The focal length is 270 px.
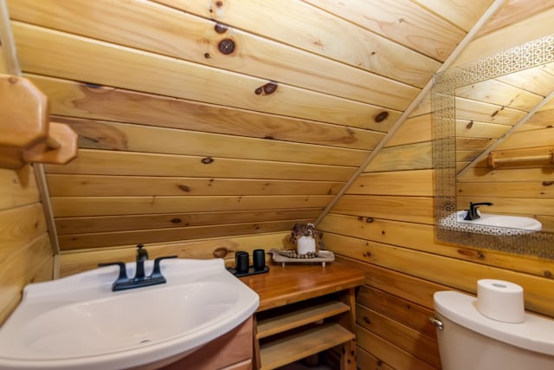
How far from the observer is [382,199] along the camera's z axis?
1.39 metres

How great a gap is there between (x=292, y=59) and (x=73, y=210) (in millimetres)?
1017

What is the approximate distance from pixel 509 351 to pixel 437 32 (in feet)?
3.37

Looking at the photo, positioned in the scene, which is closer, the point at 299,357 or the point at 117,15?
the point at 117,15

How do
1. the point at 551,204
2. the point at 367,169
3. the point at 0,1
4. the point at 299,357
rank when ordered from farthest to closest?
the point at 367,169 > the point at 299,357 > the point at 551,204 > the point at 0,1

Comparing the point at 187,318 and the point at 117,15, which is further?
the point at 187,318

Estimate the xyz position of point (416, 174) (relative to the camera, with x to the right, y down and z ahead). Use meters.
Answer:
(0.64, -0.05, 1.23)

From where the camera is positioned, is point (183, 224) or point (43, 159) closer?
point (43, 159)

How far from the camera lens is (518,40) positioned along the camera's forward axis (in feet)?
2.95

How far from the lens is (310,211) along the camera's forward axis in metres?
1.73

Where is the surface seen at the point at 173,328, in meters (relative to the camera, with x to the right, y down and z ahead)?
(-0.39, 0.54, 1.01)

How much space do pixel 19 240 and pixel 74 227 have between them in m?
0.37

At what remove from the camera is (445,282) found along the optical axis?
1132 mm

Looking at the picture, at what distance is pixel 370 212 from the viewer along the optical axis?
4.78ft

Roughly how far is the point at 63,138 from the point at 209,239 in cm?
96

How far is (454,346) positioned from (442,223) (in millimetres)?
454

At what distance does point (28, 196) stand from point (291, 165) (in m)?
0.98

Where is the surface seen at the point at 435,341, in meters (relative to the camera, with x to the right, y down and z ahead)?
(0.68, 0.67, 1.16)

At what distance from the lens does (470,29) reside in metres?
0.98

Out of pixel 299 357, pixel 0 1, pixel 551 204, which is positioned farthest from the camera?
pixel 299 357

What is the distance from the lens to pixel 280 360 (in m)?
1.15

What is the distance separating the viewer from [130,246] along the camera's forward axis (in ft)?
4.44

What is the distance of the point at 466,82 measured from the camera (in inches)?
40.9
